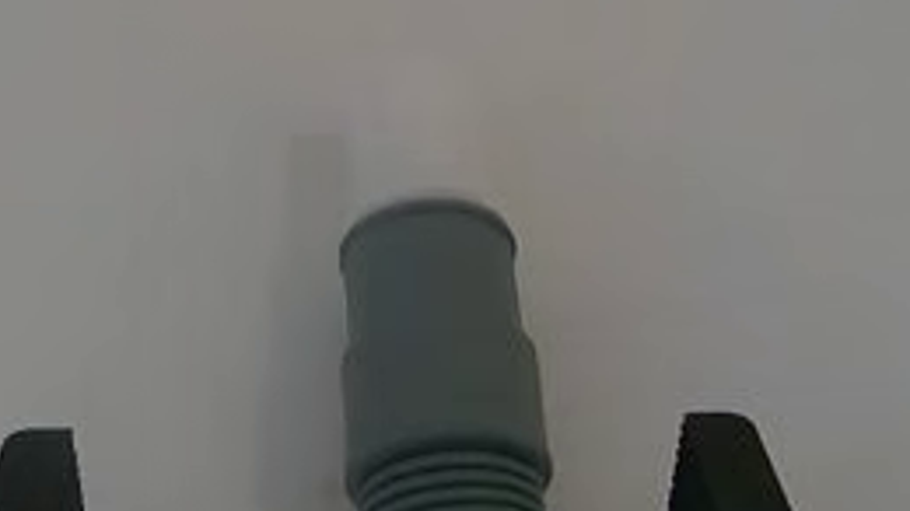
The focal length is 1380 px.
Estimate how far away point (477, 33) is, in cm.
24.8
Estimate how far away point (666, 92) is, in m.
0.237
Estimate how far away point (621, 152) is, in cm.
23.1
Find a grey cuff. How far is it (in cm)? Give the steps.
Pixel: (442, 302)
Edge pixels: (343, 346), (528, 336)
Size in pixels = sqrt((528 - 343)^2 + (346 - 336)^2) = 185 px
Real size ≈ 2.5 cm
Depth = focal length * real size / size in pixels = 1380 * 2.5 / 185 = 18.6 cm
